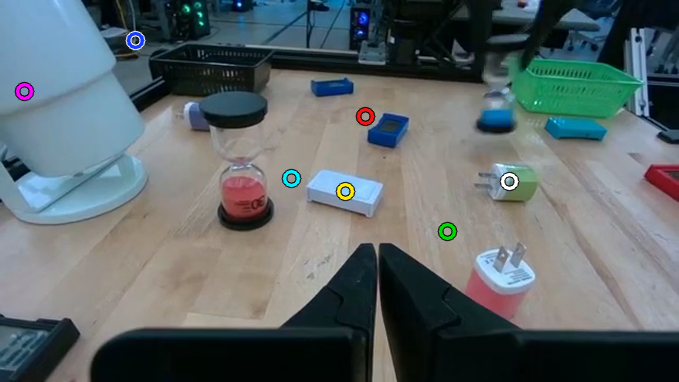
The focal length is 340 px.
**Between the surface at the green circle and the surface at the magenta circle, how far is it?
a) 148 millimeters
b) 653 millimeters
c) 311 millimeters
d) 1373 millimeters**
c) 311 millimeters

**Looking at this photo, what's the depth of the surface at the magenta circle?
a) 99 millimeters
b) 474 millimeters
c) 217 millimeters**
c) 217 millimeters

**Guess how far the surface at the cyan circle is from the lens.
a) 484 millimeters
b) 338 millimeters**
b) 338 millimeters

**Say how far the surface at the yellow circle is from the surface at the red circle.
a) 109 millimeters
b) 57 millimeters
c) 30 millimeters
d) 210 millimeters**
d) 210 millimeters

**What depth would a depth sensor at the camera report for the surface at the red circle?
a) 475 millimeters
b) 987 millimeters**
a) 475 millimeters

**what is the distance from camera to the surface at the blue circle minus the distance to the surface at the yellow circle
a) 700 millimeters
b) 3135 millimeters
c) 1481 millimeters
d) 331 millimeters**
b) 3135 millimeters

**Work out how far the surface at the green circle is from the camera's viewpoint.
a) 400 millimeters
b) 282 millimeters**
b) 282 millimeters

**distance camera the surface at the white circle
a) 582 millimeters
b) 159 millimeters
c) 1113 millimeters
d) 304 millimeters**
d) 304 millimeters

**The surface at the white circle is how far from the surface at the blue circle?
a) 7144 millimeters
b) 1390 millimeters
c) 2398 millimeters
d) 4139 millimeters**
d) 4139 millimeters

